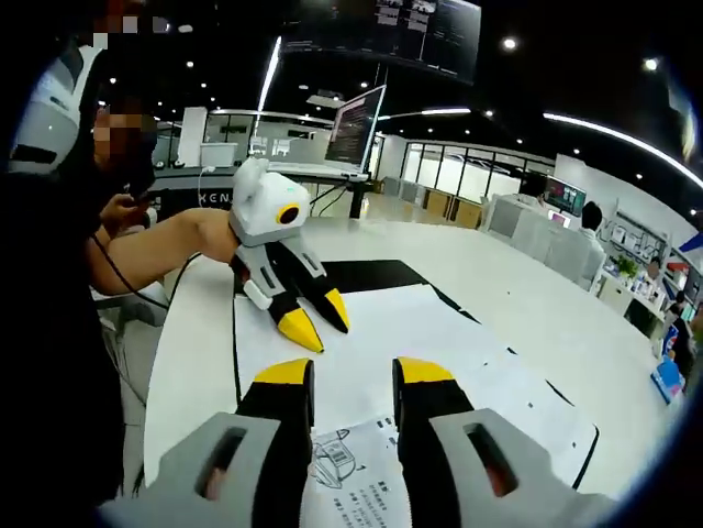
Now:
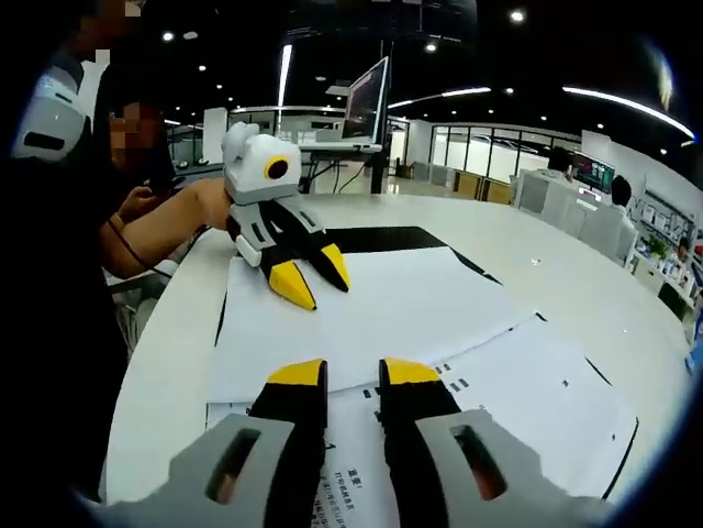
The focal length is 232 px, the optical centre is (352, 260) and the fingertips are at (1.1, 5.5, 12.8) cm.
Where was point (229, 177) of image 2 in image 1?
[236, 217]
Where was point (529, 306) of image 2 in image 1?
[502, 341]
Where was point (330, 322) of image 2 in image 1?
[335, 362]
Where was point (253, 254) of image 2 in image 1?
[263, 300]
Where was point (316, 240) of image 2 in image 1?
[319, 284]
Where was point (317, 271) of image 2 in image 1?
[320, 313]
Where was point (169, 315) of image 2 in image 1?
[177, 352]
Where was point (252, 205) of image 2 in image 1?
[259, 247]
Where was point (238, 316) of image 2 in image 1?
[250, 356]
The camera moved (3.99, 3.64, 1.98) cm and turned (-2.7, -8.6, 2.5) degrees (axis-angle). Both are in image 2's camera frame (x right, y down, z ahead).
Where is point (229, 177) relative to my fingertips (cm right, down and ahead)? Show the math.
Match in image 1: (236, 217)
Lens distortion: too large to triangulate
Depth by eye ~ 20.6 cm
Right of the camera ~ -12.9 cm
Down from the camera ~ -8.6 cm
Offset = (right, down, depth) - fingertips = (-12.9, -8.6, 20.6) - (1.1, 5.5, 12.8) = (-14.0, -14.1, 7.8) cm
Between the fingers? no
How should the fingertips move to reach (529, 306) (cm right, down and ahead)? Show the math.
Match in image 1: (502, 341)
Lens distortion: too large to triangulate
Depth by eye ~ 21.0 cm
Right of the camera ~ 20.9 cm
Down from the camera ~ 5.4 cm
Offset = (right, down, depth) - fingertips = (20.9, 5.4, 21.0) - (1.1, 5.5, 12.8) = (19.8, -0.1, 8.2) cm
Between the fingers? no
